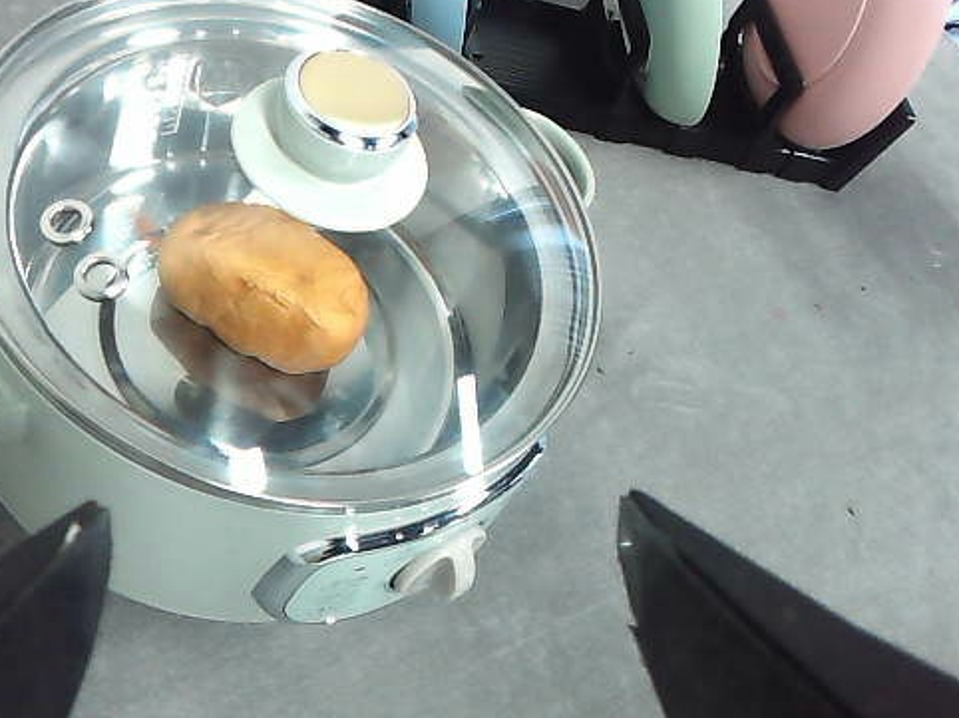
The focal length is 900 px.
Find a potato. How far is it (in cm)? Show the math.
Pixel: (253, 273)
Opposite edges: (178, 220), (353, 345)
Span in the image = √((353 − 178)² + (345 − 220)²) = 215 px
True span ≈ 9.0 cm
Distance = focal length × true span / span in the image = 900 × 9.0 / 215 = 37.7 cm
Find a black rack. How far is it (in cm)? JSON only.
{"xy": [572, 64], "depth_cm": 67.5}
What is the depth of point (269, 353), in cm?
37.7
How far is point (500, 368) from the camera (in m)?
0.38
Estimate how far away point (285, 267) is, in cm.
36.8
